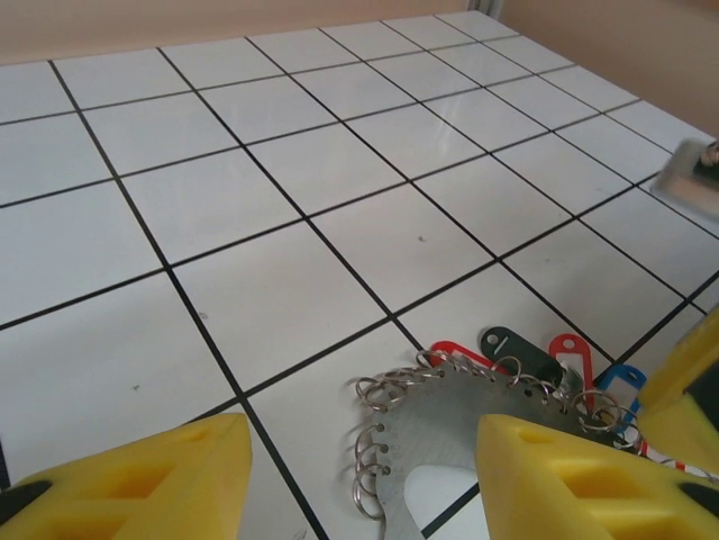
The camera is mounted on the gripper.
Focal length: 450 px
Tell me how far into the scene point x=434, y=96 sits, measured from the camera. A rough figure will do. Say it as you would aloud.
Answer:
Forty-eight centimetres.
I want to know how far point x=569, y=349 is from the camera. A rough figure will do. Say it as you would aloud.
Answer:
Twenty-seven centimetres.
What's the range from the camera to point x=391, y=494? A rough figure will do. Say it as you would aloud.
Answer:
Twenty centimetres.
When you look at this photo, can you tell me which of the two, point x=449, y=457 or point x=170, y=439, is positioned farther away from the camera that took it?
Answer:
Point x=449, y=457.
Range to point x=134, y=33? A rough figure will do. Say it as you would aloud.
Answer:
Forty-seven centimetres.
